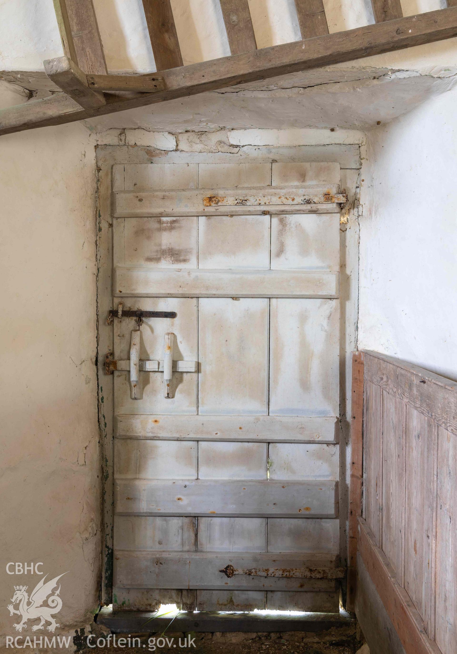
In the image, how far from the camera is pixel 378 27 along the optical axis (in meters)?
1.04

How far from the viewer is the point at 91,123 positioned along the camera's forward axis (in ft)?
4.77

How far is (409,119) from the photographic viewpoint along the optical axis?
1286mm

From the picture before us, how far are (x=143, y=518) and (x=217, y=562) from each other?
330 mm

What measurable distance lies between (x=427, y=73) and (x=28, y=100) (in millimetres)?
1216

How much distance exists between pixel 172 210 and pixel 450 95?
952 millimetres

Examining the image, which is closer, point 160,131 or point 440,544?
point 440,544

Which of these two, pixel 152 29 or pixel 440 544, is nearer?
pixel 440 544

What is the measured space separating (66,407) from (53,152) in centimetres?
89

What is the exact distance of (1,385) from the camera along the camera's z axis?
1.17 meters

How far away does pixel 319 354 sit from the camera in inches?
59.6

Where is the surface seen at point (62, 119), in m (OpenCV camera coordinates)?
(-0.48, -0.60, 1.15)

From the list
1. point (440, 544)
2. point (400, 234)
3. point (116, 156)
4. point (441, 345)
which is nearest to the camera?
point (440, 544)

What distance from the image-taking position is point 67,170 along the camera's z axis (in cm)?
141

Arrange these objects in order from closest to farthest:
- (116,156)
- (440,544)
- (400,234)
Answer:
(440,544) < (400,234) < (116,156)

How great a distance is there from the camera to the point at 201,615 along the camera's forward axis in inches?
59.8

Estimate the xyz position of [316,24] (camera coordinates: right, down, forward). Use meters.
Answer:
(0.24, -0.84, 1.09)

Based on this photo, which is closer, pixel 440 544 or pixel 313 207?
pixel 440 544

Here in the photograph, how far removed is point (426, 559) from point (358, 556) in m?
0.63

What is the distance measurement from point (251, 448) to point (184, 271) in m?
0.73

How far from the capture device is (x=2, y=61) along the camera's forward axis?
113 cm

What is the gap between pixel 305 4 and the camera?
1092mm

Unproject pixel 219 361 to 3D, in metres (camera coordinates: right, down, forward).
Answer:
(-0.03, 0.13, 1.53)
